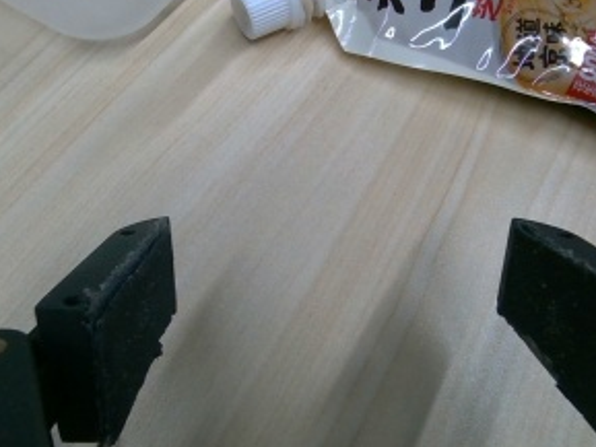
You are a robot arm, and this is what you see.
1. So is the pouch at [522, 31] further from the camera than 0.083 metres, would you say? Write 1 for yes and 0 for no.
1
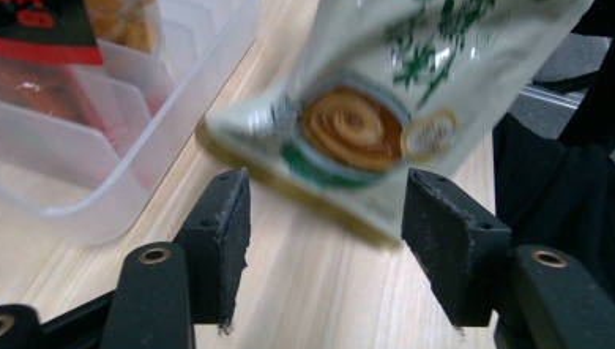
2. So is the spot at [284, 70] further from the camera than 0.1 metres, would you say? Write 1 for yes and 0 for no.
1
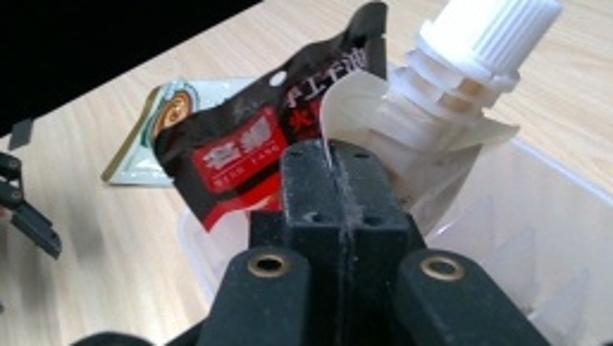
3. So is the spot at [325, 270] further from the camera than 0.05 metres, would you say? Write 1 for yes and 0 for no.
1
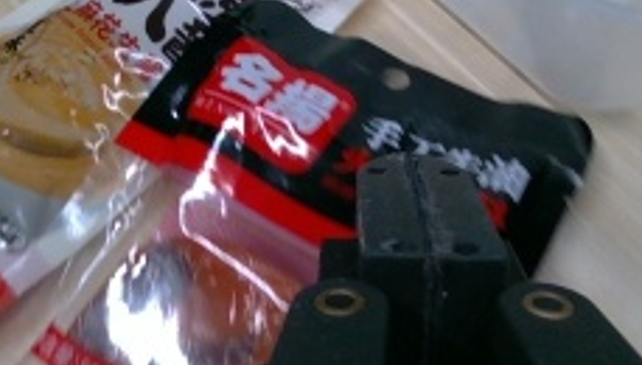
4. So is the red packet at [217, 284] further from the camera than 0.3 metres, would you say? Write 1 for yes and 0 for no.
0
